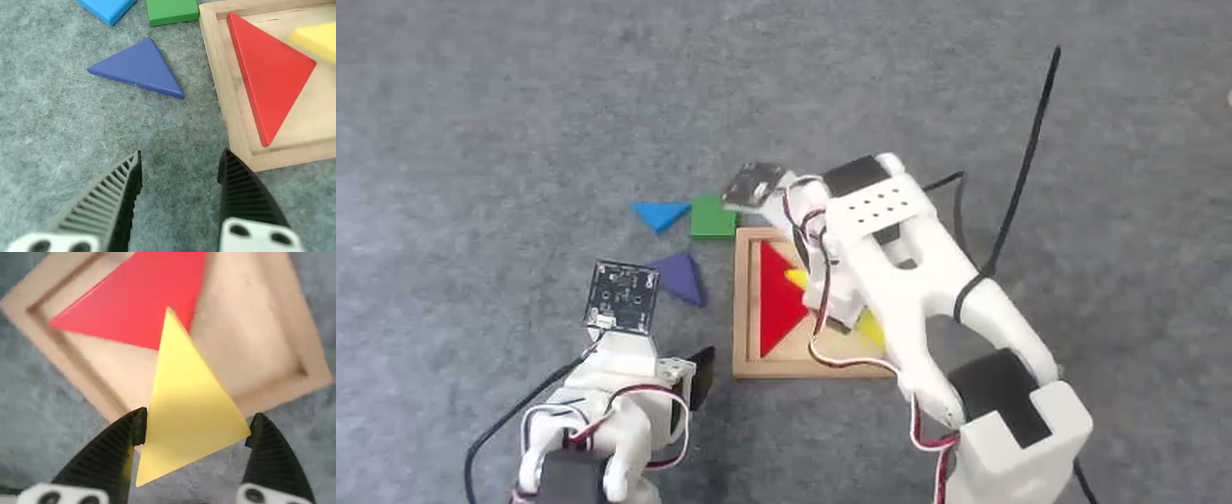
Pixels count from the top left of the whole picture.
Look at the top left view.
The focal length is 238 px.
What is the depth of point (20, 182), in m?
0.117
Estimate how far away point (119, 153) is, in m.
0.120
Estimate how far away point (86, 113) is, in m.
0.126
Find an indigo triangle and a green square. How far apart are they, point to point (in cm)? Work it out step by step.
Indigo triangle: at (139, 69), depth ~ 12.8 cm
Green square: at (170, 10), depth ~ 13.8 cm
Offset across the image ~ 4.0 cm
Depth offset = 13.8 - 12.8 = 1.0 cm
Total distance = sqrt(offset across the image**2 + depth offset**2) = sqrt(4.0**2 + 1.0**2) = 4.1 cm
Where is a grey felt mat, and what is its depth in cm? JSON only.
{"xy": [63, 136], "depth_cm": 12.3}
